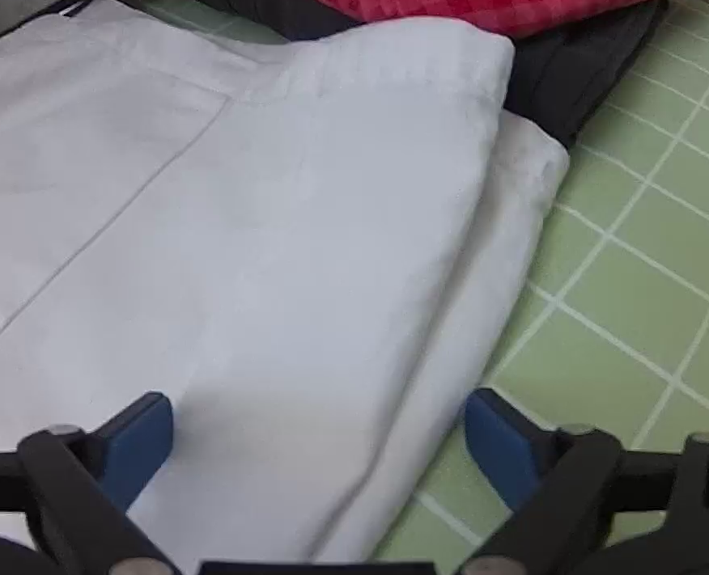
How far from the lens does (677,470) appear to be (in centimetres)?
7.8

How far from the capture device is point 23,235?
0.630 feet

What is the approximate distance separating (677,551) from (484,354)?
4.51 inches

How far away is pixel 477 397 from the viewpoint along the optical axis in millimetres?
132

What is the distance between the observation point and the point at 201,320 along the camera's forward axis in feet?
0.565

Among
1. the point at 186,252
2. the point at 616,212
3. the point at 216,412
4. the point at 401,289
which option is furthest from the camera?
the point at 616,212

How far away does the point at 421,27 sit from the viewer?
19.2cm

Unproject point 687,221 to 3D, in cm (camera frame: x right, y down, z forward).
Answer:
(12.7, -2.3, 20.5)

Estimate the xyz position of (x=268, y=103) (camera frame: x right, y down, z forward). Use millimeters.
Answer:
(-32, -70, 221)

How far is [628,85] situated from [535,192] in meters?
0.112

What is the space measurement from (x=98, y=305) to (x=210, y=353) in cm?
4.5

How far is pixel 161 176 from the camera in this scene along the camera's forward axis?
20.8 centimetres

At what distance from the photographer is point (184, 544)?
0.122 m

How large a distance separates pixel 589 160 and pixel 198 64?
0.172m

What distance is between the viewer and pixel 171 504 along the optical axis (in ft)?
0.419

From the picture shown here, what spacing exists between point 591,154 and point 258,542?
0.191 metres

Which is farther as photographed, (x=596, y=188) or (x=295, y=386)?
(x=596, y=188)

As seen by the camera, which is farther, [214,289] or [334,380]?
[214,289]

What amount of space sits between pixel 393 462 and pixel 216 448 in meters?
0.043

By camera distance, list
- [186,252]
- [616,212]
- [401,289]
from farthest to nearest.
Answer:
[616,212], [186,252], [401,289]

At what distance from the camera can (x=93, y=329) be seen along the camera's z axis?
0.172 metres

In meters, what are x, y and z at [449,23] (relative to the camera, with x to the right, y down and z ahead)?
(0.033, -0.089, 0.189)

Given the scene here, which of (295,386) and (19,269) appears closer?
(295,386)
